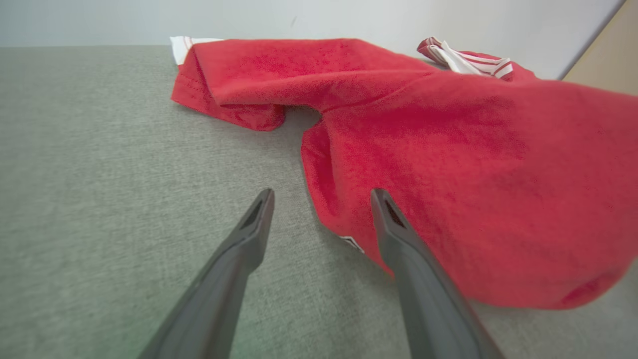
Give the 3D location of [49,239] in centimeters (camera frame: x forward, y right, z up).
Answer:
(9.1, -10.5, -2.6)

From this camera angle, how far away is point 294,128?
0.169m

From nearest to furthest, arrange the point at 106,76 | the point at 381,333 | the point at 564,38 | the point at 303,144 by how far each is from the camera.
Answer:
the point at 381,333 → the point at 303,144 → the point at 106,76 → the point at 564,38

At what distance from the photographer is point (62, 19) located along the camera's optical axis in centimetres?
31.0

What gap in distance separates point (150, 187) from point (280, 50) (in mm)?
104

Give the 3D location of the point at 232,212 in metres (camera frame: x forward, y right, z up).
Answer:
(0.116, -0.040, -0.019)

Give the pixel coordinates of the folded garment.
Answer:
(463,57)

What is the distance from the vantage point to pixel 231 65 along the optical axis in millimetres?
144

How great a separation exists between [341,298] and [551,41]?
1173 mm

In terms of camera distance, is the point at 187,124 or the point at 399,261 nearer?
the point at 399,261

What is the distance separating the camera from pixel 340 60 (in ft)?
0.494

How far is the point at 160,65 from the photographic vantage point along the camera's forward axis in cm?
20.9

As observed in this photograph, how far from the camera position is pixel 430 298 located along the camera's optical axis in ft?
0.201

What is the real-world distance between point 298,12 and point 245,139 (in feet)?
1.290

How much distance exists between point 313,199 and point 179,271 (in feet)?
0.220

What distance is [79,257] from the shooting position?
3.53 inches

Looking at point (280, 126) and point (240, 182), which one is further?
point (280, 126)

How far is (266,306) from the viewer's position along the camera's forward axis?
9.4 centimetres
